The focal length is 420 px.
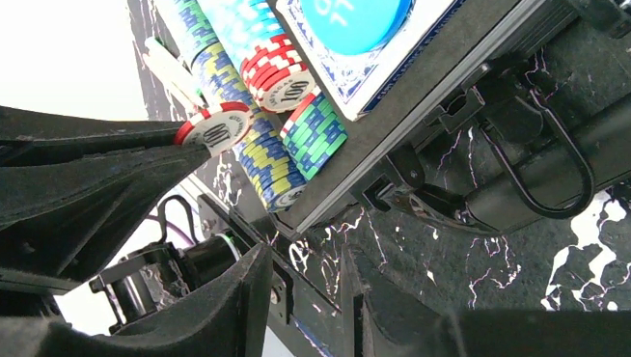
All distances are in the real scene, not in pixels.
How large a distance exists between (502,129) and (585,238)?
63 mm

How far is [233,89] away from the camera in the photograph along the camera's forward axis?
0.819ft

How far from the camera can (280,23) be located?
0.681 feet

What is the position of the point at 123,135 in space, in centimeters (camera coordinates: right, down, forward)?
(-7.3, -1.6, 16.3)

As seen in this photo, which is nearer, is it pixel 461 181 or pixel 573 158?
pixel 573 158

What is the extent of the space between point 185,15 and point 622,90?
9.19 inches

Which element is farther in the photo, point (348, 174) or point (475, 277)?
point (475, 277)

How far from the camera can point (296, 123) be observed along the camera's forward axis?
19.9 centimetres

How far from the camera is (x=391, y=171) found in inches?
7.01

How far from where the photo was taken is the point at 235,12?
0.212 meters

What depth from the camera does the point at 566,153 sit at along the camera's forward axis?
0.143m

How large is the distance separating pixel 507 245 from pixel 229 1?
0.183 meters

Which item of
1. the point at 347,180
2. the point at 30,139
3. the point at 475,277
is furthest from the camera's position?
the point at 475,277

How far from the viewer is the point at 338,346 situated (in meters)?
0.374

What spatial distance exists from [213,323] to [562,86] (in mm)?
156

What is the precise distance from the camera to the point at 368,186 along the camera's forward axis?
19.3 centimetres

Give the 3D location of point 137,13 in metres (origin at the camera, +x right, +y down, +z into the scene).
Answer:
(-0.217, -0.201, 0.524)

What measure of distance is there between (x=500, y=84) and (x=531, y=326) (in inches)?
4.91

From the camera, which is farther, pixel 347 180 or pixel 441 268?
pixel 441 268

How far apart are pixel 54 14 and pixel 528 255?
1.951 ft

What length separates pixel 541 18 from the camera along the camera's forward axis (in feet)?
0.394

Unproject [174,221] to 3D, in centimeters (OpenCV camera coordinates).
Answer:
(-21.0, 6.5, 62.6)

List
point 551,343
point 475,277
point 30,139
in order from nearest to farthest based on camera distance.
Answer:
point 551,343 < point 30,139 < point 475,277
